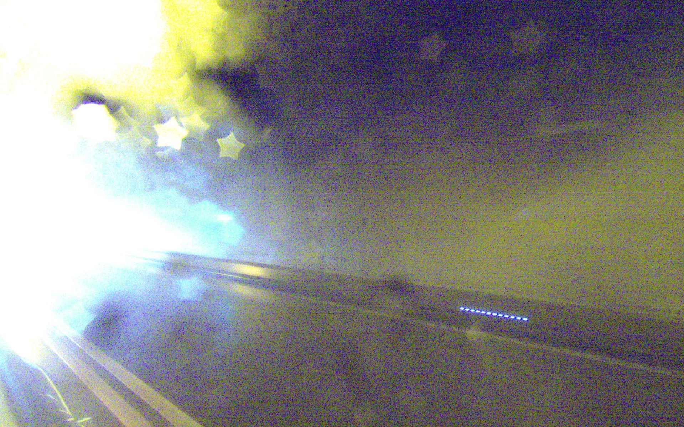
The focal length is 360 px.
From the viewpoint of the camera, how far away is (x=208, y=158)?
39.3 feet

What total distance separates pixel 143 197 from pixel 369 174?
12.8 m

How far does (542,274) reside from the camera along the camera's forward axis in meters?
5.42

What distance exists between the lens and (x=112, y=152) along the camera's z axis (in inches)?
681

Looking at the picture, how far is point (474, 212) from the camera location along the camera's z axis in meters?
6.26

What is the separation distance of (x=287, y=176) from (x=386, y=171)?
3118 mm

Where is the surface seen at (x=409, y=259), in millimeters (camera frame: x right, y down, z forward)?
(1422, 909, 6980)

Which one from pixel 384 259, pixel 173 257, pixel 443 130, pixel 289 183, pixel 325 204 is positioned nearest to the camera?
pixel 443 130

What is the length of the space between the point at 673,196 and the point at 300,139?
23.3 feet

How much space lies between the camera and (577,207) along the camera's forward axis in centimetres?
526

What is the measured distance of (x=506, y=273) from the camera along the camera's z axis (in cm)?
576

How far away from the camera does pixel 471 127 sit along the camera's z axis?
6.22 metres

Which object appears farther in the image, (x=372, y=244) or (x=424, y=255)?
(x=372, y=244)

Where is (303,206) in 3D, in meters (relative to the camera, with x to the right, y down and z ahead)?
(-0.87, -0.13, 9.22)

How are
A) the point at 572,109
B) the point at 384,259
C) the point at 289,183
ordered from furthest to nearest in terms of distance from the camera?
1. the point at 289,183
2. the point at 384,259
3. the point at 572,109

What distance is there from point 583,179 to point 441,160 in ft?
7.34

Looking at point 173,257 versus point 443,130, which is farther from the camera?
point 173,257

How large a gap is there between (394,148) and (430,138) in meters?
0.83

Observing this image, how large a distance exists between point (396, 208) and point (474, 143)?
1.95 metres

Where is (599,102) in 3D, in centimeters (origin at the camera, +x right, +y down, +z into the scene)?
(373, -152, 506)

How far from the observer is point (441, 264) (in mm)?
6524

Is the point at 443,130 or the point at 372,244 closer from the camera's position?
the point at 443,130

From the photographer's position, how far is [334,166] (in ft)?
27.6
